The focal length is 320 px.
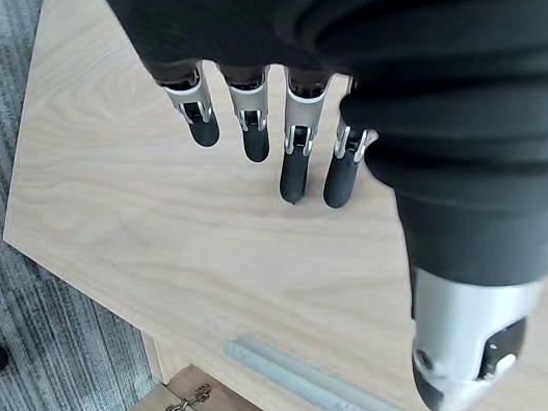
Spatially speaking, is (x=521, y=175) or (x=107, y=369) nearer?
(x=521, y=175)

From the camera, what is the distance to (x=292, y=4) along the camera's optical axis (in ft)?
0.204

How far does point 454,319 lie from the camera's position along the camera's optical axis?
67 mm

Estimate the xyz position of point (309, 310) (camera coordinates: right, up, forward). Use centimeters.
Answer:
(2.3, -6.8, 20.3)

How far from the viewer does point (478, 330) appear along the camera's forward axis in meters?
0.066

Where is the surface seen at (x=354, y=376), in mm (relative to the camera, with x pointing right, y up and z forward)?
(48, -101, 183)

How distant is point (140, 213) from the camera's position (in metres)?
0.305

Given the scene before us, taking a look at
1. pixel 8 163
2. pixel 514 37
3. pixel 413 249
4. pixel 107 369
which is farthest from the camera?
pixel 107 369

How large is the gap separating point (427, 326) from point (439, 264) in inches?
0.78

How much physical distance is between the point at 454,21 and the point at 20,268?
73.2cm

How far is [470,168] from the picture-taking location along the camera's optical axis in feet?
0.174

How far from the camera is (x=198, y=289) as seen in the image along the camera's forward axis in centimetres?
26.4

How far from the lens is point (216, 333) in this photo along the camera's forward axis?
9.86 inches

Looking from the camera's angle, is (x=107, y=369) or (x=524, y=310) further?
(x=107, y=369)

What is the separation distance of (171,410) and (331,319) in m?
0.680

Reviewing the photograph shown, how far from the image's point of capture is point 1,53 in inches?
21.92

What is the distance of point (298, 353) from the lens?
0.680 feet

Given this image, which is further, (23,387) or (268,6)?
(23,387)

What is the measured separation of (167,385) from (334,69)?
872 mm

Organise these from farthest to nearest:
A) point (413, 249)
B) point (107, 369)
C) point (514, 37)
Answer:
point (107, 369) > point (413, 249) > point (514, 37)

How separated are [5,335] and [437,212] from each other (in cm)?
75.3

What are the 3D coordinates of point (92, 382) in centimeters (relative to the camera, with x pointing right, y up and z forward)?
(-39.9, -38.8, 68.4)
